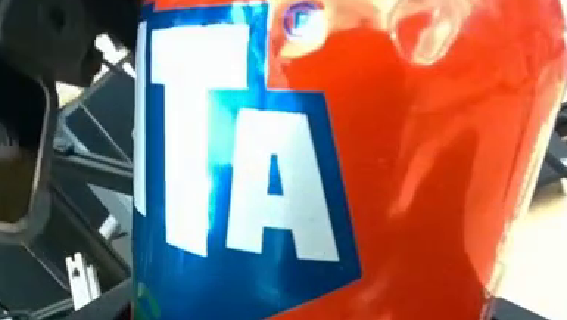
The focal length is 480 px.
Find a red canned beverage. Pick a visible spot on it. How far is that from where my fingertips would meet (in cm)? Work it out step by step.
Where the fingertips would meet: pixel (296, 295), depth ≈ 10.9 cm
Red canned beverage: pixel (354, 65), depth ≈ 5.4 cm
Forward = object depth - fingertip depth = 5.4 - 10.9 = -5.5 cm
Right of the fingertips ≈ 0.1 cm
Down from the fingertips ≈ -3.6 cm
Distance = √(forward² + right² + down²) = √((-5.5)² + 0.1² + (-3.6)²) = 6.6 cm
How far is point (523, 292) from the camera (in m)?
0.303
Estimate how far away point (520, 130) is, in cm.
6.0
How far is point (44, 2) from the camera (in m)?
0.106
